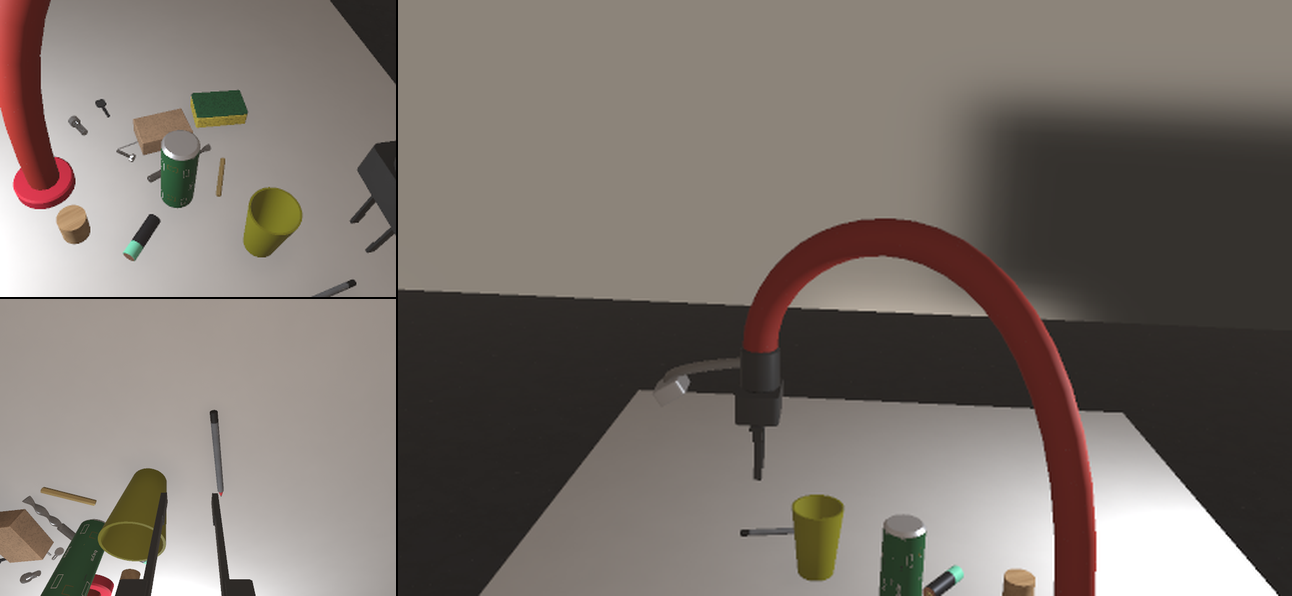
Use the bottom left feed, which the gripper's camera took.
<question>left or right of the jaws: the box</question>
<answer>left</answer>
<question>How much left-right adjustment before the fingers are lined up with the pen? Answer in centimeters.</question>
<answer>3.2 right</answer>
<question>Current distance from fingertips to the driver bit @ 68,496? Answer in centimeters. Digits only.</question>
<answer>24.1</answer>
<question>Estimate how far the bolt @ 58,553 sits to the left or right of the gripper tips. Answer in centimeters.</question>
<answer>25.2 left</answer>
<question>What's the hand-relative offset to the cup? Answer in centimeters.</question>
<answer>5.8 left / 5.1 down / 3.0 forward</answer>
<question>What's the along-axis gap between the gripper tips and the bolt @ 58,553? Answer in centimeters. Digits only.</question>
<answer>10.5</answer>
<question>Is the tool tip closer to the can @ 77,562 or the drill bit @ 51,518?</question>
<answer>can</answer>
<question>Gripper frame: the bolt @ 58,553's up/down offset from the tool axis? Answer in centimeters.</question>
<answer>24.7 down</answer>
